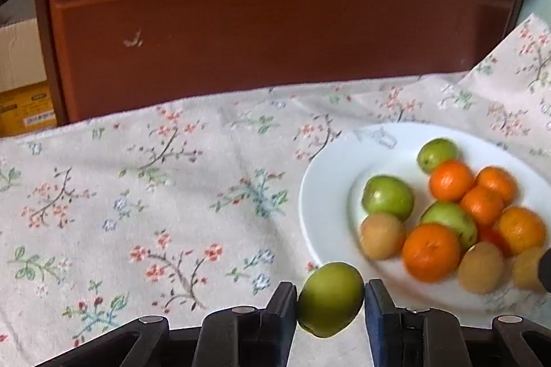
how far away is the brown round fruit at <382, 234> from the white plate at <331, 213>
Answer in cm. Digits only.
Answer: 3.9
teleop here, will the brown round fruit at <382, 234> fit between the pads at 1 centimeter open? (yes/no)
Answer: no
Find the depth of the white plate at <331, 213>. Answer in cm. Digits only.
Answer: 25.7
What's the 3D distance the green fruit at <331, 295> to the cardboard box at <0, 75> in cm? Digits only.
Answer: 42.3
